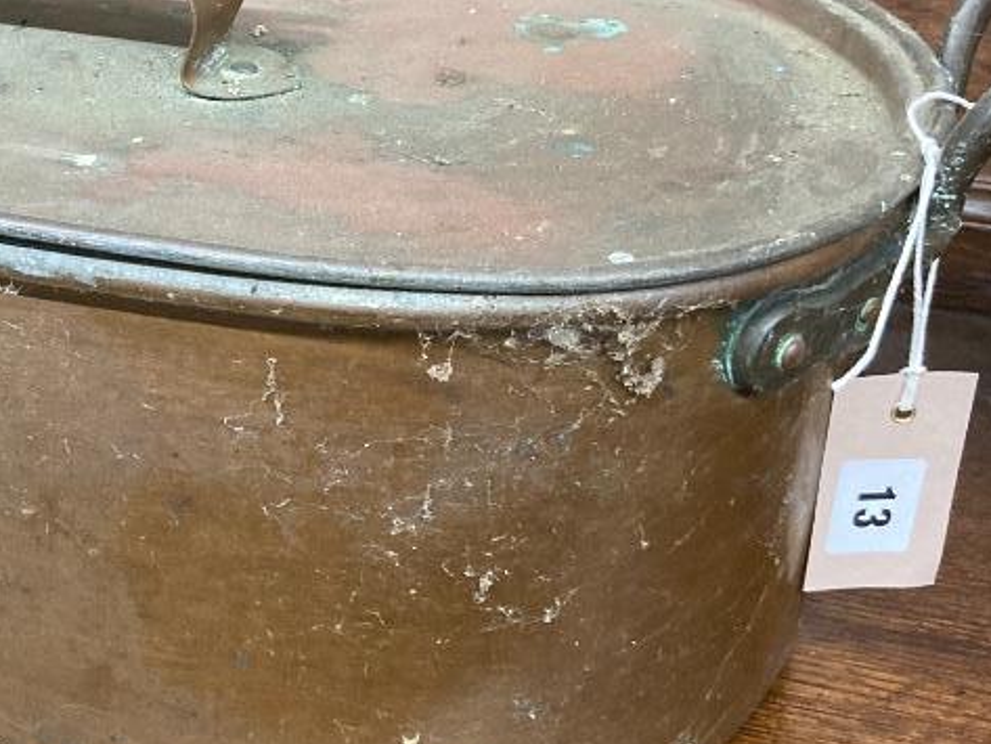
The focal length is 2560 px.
<question>Between the lid rim seen at (1, 227) and the paper auction tag seen at (889, 480), what's the distance? (in centimeters)</question>
<answer>27.6 centimetres</answer>
<question>How far apart, point to point, are pixel (816, 170) and the white string tie seen at (914, 260)? (in centimeters)</question>
<answer>3.6 centimetres</answer>
<question>If you stretched a string from pixel (610, 499) straight to pixel (673, 149), how long would it be? (in centimeters)</question>
<answer>10.5 centimetres</answer>
<question>What's the depth to the lid rim seen at (1, 227)? (in centimeters)</question>
<answer>66.1 centimetres</answer>
<question>Guess how far the white string tie seen at (914, 260) is from the lens. (in centimeters)</question>
<answer>69.1 centimetres</answer>
<question>Answer this for the image: the paper auction tag seen at (889, 480) closer to the camera than pixel (652, 298)? Return a boolean.</question>
<answer>False</answer>
<question>Find the distance between pixel (816, 170) and the camera. (in centimeters)</question>
<answer>69.3 centimetres</answer>
<question>Given 30 centimetres, is pixel (673, 149) nearer the camera than that? Return a boolean.</question>
<answer>False</answer>
